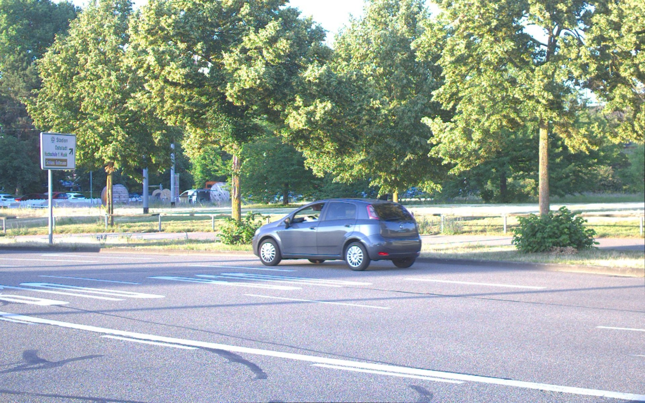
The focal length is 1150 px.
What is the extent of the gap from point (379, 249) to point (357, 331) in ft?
33.5

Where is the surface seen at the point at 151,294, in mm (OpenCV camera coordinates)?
(-2582, 1462, 17559)

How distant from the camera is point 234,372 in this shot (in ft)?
32.6

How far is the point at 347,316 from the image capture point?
14.4 meters

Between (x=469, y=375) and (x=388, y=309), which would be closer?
(x=469, y=375)

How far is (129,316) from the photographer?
561 inches

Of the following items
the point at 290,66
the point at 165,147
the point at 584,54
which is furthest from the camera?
the point at 165,147

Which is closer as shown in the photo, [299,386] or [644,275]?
[299,386]

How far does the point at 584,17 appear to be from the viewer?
25.2 meters

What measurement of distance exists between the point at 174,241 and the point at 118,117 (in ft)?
30.5

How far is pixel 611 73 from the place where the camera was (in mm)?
25206

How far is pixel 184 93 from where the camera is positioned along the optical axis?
33466 millimetres

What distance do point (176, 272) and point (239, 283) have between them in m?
3.15

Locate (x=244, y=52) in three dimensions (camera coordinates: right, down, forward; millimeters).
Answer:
(-2127, -4004, 32121)

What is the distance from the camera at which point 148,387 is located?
29.5ft

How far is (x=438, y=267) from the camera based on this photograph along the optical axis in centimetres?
2416

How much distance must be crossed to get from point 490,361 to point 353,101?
78.1ft

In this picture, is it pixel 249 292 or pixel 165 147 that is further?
pixel 165 147

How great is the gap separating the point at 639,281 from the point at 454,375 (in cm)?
1189

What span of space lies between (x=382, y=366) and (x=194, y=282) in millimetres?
10282

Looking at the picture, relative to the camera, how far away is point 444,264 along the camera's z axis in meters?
25.5

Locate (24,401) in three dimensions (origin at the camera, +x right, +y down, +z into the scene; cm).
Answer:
(-218, 149, 845)

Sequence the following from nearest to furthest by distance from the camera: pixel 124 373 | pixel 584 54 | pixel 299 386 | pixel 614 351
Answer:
pixel 299 386
pixel 124 373
pixel 614 351
pixel 584 54
